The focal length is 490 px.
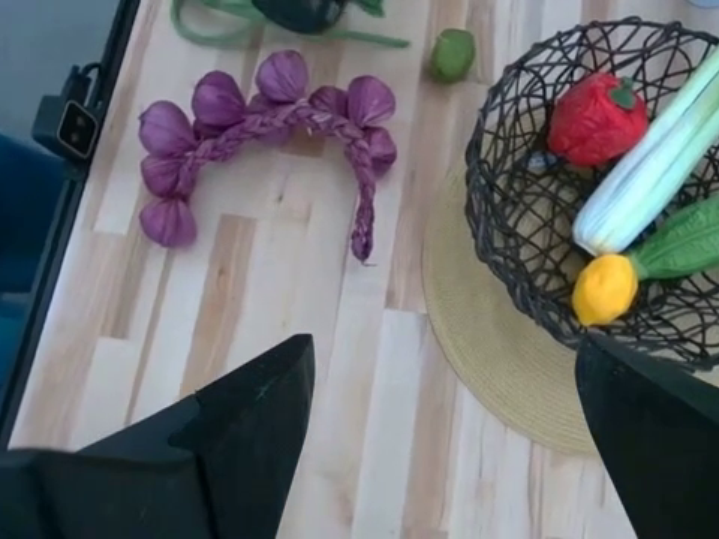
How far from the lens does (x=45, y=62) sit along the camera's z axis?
168.2 cm

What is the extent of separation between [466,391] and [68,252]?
1.356 ft

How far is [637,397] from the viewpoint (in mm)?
79

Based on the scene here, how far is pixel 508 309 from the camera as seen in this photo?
46.8 centimetres

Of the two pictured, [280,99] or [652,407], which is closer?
[652,407]

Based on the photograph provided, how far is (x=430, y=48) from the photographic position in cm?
53.9

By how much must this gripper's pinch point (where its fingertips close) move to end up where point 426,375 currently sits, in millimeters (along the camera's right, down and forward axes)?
(45, 82, 352)

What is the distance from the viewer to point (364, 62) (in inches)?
21.20

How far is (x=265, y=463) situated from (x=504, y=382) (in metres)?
0.411

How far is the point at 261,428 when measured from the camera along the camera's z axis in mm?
78

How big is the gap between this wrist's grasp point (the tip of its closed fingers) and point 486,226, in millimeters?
309

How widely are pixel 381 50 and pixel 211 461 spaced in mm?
550

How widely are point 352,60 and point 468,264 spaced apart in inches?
10.26

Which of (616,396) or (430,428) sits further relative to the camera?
(430,428)

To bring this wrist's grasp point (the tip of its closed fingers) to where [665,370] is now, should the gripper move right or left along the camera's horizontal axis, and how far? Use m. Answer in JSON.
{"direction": "right", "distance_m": 0.035}

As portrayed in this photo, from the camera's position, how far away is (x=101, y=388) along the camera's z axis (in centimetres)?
46.9

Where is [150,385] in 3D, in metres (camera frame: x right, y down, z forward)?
(-0.194, 0.109, 0.469)

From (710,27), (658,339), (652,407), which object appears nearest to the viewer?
(652,407)

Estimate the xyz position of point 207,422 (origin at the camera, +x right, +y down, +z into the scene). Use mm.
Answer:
(-20, 21, 67)

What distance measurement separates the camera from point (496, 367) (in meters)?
0.456

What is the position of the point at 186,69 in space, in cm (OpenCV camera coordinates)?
(-18.7, -21.8, 54.4)

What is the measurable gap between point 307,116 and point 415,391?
10.97 inches

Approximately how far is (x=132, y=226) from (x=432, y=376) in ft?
1.091

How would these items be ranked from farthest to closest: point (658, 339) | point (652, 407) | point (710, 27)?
point (710, 27)
point (658, 339)
point (652, 407)

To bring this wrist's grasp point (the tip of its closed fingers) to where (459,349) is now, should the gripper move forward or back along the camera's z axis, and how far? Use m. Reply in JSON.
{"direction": "forward", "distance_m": 0.355}

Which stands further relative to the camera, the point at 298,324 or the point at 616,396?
the point at 298,324

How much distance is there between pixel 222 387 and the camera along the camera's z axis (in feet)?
0.260
